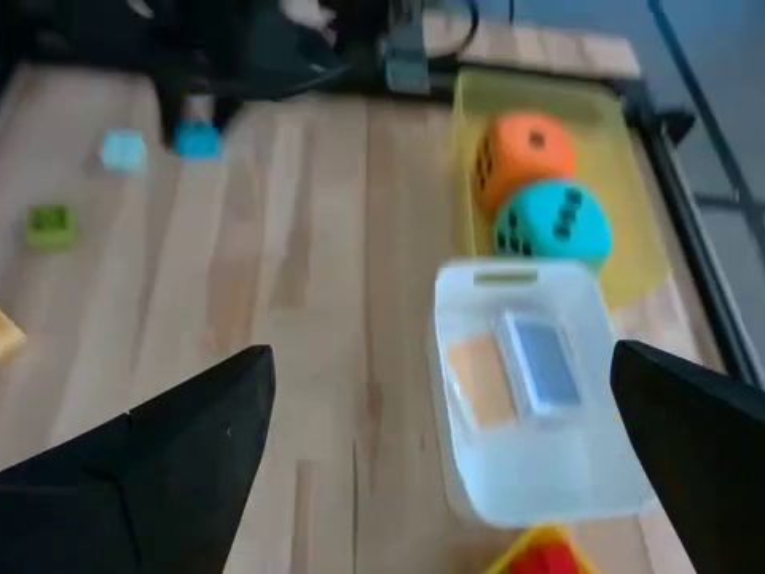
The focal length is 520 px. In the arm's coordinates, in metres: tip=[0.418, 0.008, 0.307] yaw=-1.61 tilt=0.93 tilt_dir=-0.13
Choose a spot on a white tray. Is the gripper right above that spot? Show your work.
White tray: at (537, 475)
Where the gripper would land: (369, 543)
Gap right in the image ≈ 0.133 m
Gap up in the image ≈ 0.051 m
Image right, in the arm's axes = (cos(yaw), sin(yaw)) = (cos(-1.61), sin(-1.61)) = (-0.039, -0.999)
Image up, in the arm's axes = (-sin(yaw), cos(yaw)) = (0.999, -0.039)
Move = gap right × image right + gap up × image up = 0.133 × (-0.039, -0.999) + 0.051 × (0.999, -0.039) = (0.046, -0.135) m
Target = tip + move = (0.418, 0.008) + (0.046, -0.135) = (0.464, -0.127) m
Distance to move = √(0.046² + (-0.135)²) = 0.143 m
Lined up (within 0.02 m)? 0.143 ≥ 0.02, so no
